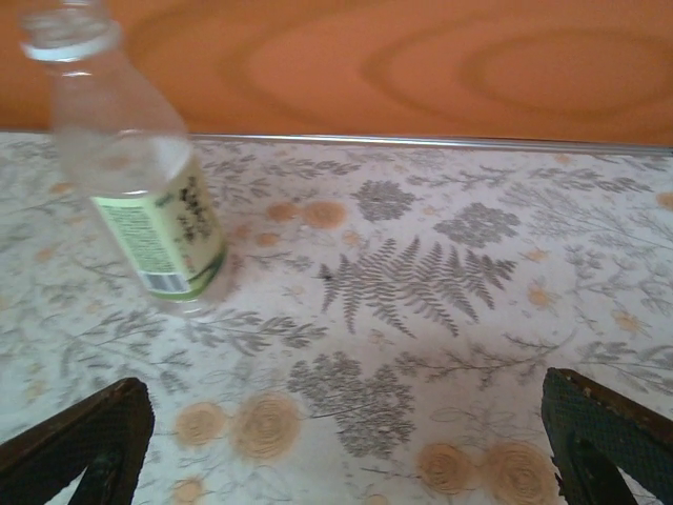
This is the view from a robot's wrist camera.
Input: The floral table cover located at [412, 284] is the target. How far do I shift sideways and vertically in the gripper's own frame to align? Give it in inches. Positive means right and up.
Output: 2.1, -3.5
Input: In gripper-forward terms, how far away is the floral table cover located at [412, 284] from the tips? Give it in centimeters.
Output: 20.1
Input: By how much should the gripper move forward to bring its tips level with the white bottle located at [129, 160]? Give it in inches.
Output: 5.4
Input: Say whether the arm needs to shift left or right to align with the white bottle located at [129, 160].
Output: left
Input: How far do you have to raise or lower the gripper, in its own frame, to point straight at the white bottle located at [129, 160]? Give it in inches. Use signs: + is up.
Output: 0.8
